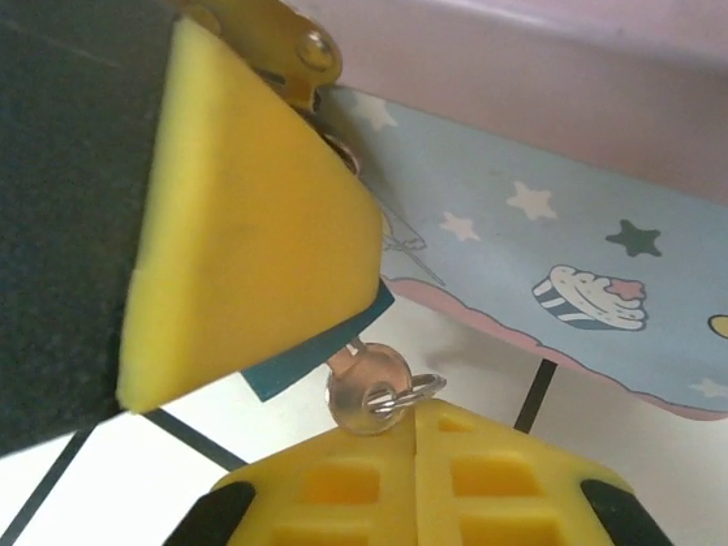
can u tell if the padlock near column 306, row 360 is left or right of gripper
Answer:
Left
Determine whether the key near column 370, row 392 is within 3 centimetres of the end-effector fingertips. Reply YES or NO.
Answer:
YES
